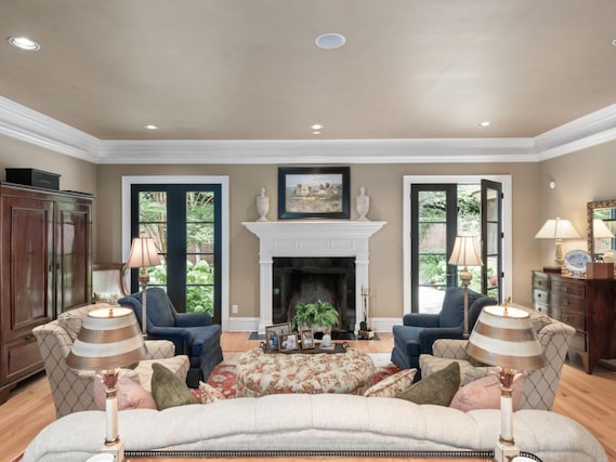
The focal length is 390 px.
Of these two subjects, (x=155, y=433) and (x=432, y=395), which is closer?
(x=155, y=433)

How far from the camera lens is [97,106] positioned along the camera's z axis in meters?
3.88

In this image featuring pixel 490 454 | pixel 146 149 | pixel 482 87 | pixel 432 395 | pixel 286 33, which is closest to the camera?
pixel 490 454

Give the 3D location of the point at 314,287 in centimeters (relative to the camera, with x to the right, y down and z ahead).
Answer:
(9, 80, 560)

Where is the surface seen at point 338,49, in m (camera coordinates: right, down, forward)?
(0.20, -1.22, 2.65)

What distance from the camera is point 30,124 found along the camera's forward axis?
416 cm

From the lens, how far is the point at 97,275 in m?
5.12

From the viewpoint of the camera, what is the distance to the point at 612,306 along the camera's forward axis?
4.02 m

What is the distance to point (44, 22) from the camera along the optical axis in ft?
7.49

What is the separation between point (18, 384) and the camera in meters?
3.71

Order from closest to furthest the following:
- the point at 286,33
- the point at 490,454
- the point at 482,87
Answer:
the point at 490,454 → the point at 286,33 → the point at 482,87

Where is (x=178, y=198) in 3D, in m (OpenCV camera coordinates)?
(-1.87, -0.47, 5.64)

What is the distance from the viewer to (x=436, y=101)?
12.3 feet

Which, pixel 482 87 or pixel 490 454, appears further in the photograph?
pixel 482 87

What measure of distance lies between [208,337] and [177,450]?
2450 mm

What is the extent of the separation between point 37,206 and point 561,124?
5.74 m

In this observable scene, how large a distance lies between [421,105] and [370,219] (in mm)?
2061

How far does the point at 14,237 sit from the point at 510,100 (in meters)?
4.69

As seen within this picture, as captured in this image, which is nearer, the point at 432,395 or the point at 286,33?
the point at 432,395

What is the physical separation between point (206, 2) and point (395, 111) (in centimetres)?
244

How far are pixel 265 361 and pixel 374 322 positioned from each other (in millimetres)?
2686

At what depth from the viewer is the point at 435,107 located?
12.9 ft

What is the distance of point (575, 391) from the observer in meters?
3.60
